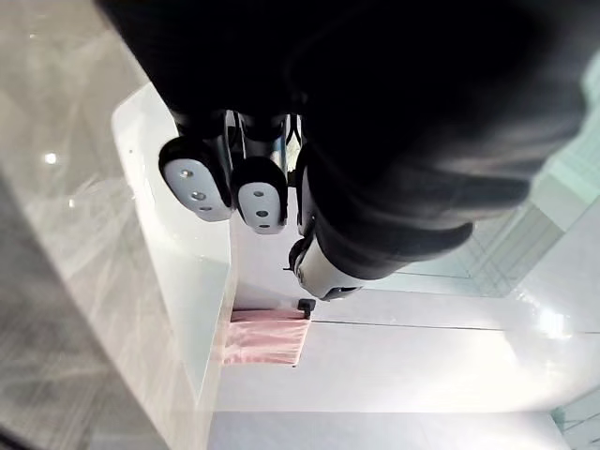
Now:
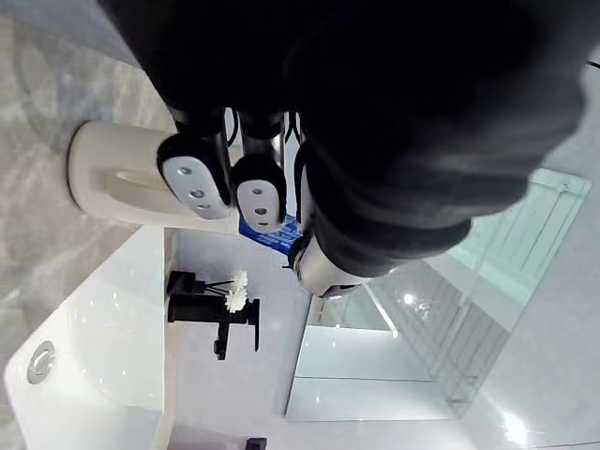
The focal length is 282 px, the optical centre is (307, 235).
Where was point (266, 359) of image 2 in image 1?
hidden
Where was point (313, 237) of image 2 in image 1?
on the gripper
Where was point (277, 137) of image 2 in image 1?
on the gripper
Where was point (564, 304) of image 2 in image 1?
out of view
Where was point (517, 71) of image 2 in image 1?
on the gripper
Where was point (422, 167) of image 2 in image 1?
on the gripper
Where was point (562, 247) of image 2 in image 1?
out of view
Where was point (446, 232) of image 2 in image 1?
on the gripper
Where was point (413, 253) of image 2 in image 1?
on the gripper
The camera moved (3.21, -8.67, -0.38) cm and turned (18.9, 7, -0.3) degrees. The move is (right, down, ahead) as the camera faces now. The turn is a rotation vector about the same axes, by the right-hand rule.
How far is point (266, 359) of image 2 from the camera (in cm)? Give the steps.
Same point in image 1: hidden, so can't triangulate
Estimated depth ≈ 71.4 cm
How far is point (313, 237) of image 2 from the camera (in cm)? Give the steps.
Same point in image 1: it moves with the camera, so can't triangulate
Estimated depth ≈ 9.1 cm
